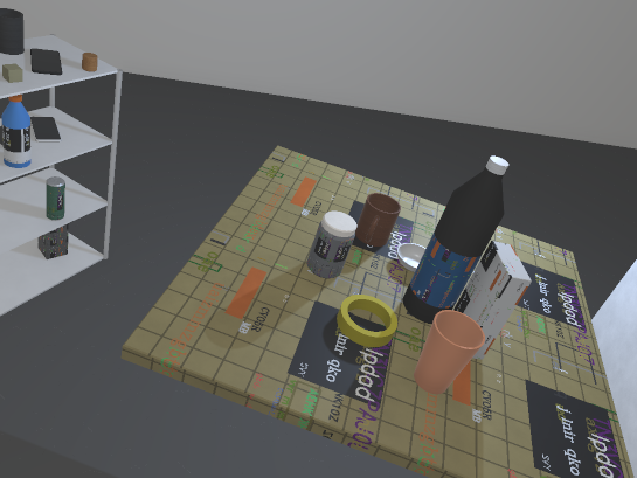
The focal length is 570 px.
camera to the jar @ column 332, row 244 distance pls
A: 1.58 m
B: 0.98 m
B

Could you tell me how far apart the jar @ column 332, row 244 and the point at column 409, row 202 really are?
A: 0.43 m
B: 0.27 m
A

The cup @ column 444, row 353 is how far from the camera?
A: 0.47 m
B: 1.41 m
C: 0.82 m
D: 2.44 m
C

